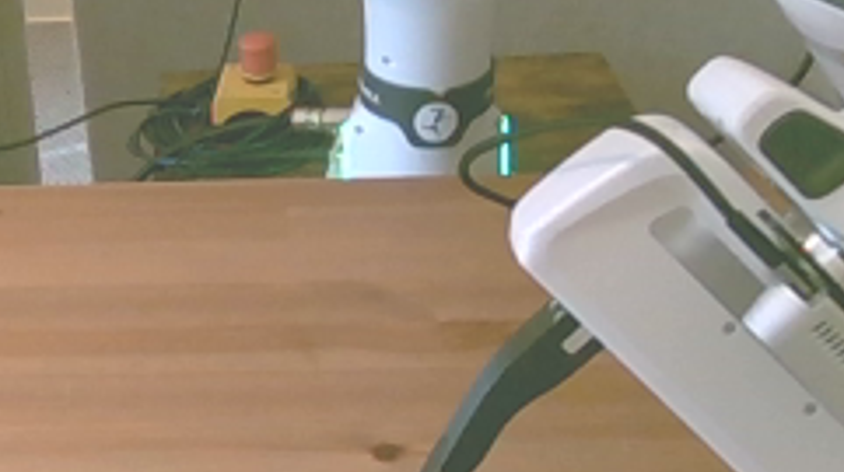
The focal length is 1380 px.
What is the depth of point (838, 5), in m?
0.490
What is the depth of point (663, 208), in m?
0.477
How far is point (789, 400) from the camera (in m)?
0.492
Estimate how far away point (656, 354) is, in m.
0.490
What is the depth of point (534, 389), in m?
0.505
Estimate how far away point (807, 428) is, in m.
0.495
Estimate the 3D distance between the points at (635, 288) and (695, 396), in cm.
4.7
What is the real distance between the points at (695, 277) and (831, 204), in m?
0.051
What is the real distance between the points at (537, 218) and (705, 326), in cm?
7.2
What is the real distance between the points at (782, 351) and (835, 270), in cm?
3.5
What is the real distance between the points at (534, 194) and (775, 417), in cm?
11.8
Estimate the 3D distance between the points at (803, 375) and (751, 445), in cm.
3.1
